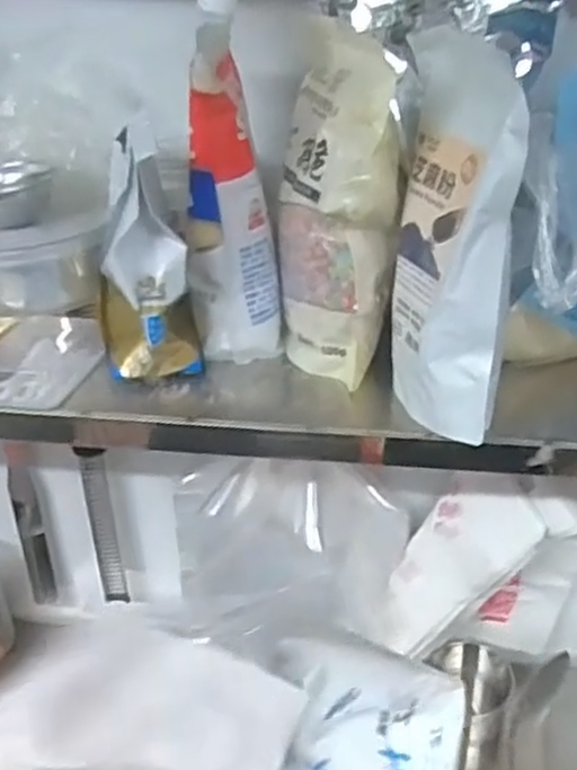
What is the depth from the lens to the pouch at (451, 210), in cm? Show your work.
Edges: (475, 34), (446, 439)
Real span across the view: about 26.4 cm
Span in the image = sqrt((475 - 446)^2 + (439 - 34)^2) = 406 px
Focal length: about 790 px
Distance = focal length * real span / span in the image = 790 * 26.4 / 406 = 51.4 cm
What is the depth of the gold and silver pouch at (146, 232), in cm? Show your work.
Edges: (124, 126), (158, 379)
Real span across the view: about 17.4 cm
Span in the image = sqrt((158 - 124)^2 + (379 - 126)^2) = 255 px
Distance = focal length * real span / span in the image = 790 * 17.4 / 255 = 53.9 cm
